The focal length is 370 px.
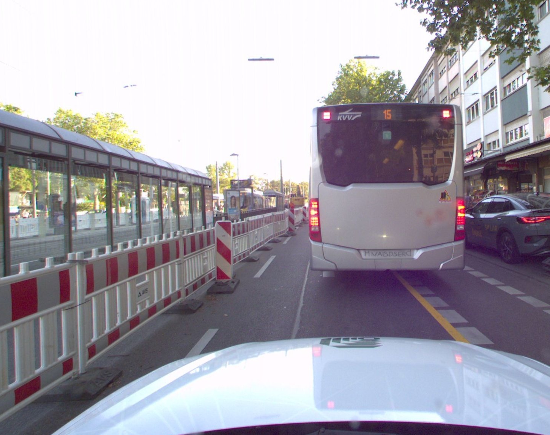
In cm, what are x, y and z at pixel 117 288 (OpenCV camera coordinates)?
(-152, 69, 412)

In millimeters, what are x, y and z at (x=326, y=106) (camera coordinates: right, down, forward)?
(883, -1796, 5919)

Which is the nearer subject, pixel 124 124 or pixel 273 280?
pixel 273 280

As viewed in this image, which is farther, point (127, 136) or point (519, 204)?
point (127, 136)

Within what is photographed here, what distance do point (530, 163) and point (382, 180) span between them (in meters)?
16.4

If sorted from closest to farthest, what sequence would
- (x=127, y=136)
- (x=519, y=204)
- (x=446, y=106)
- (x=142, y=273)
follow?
(x=142, y=273) < (x=446, y=106) < (x=519, y=204) < (x=127, y=136)

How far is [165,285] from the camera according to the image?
5149mm

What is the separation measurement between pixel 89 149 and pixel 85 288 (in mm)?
5532

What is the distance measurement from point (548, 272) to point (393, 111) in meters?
4.37

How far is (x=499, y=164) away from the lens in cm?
1770

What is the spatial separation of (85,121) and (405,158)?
2622 inches

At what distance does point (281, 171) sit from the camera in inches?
2339

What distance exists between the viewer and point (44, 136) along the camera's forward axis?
6.96 m

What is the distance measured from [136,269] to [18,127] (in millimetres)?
3831

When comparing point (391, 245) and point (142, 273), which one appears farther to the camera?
point (391, 245)

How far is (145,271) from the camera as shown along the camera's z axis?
4.61 m

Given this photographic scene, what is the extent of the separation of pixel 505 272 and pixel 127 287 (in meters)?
6.75

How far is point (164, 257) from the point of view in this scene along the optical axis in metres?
5.14

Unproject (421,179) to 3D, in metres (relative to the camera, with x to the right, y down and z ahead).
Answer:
(2.33, -0.59, 5.47)

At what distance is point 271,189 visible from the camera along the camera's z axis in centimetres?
4668

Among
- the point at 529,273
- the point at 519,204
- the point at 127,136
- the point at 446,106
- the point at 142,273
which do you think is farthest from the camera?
the point at 127,136

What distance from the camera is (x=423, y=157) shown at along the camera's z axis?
5454mm

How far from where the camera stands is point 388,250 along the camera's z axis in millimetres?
5626
